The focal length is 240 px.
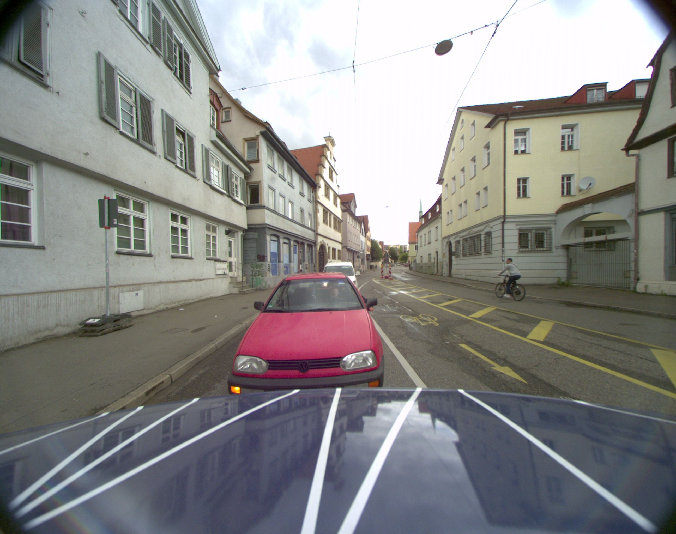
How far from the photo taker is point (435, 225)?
100 feet

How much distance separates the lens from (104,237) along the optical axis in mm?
5331

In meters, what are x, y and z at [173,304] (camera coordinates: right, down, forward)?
(-5.62, 1.19, 8.03)

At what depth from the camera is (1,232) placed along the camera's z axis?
14.3ft

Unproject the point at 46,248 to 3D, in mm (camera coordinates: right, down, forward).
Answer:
(-5786, -423, 4687)

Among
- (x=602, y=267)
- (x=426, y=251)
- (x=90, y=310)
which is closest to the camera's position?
(x=90, y=310)

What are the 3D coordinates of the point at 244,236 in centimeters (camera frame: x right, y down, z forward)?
(-572, -197, 1430)

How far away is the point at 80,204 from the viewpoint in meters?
5.34

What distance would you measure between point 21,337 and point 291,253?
14.0 meters

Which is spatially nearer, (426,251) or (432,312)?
(432,312)

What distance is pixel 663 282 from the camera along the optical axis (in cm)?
970

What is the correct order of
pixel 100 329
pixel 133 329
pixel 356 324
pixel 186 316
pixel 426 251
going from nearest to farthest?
pixel 356 324 → pixel 100 329 → pixel 133 329 → pixel 186 316 → pixel 426 251

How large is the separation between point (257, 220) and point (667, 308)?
1755 cm

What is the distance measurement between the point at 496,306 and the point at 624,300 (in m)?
5.38

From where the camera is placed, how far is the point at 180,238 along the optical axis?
353 inches

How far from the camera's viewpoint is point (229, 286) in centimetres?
1194

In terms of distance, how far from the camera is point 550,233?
15.3 meters

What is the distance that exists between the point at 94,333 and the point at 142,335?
80 centimetres

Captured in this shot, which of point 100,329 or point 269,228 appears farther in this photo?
point 269,228

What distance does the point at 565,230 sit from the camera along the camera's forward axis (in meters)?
14.5

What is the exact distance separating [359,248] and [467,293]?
34.5 meters

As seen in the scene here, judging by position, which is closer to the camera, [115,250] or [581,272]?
[115,250]

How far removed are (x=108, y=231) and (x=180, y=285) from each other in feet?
11.7
